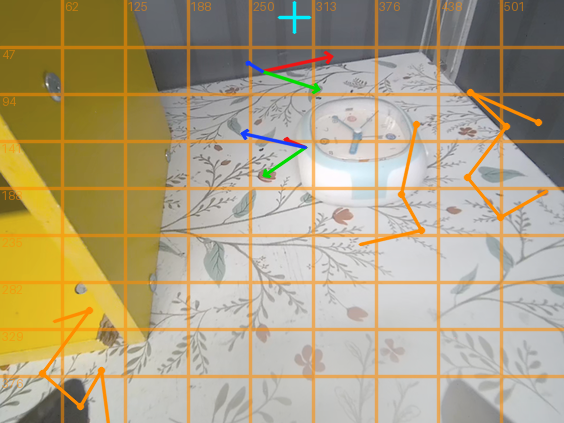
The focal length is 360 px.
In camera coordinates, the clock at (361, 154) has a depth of 11 in.
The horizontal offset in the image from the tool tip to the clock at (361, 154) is 3 in to the right.
